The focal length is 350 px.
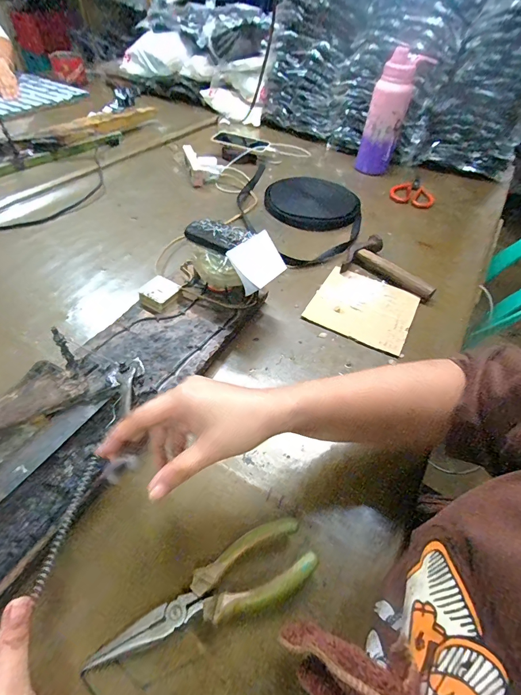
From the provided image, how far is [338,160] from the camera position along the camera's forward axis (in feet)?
3.396

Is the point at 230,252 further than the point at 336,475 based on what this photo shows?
Yes

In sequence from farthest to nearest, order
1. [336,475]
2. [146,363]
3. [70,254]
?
[70,254], [146,363], [336,475]

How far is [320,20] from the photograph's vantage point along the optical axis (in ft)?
2.768

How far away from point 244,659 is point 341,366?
334mm

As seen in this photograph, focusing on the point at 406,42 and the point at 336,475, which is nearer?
the point at 336,475

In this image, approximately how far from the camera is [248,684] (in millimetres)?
276

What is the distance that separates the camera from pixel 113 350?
0.429 meters

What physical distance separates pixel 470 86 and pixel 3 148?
1068 mm

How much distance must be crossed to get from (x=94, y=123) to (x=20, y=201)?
30.6 cm

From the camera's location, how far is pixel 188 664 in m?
0.280

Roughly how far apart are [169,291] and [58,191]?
47.7 cm

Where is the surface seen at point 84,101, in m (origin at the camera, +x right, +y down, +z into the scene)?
(-0.556, -0.778, 1.107)

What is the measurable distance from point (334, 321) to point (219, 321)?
0.600 feet

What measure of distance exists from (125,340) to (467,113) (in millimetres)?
994

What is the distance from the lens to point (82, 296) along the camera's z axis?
1.792 ft

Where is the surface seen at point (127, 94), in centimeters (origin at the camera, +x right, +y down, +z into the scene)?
(-42.5, -80.8, 111.6)

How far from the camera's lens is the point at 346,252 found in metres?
0.665

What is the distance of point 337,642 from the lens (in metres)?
0.248

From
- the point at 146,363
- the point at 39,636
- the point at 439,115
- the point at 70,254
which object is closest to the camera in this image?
the point at 39,636

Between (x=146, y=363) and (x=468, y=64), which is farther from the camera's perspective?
(x=468, y=64)

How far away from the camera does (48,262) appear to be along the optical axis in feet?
1.943

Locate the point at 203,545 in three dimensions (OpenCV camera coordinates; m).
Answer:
(-0.055, 0.192, 0.340)
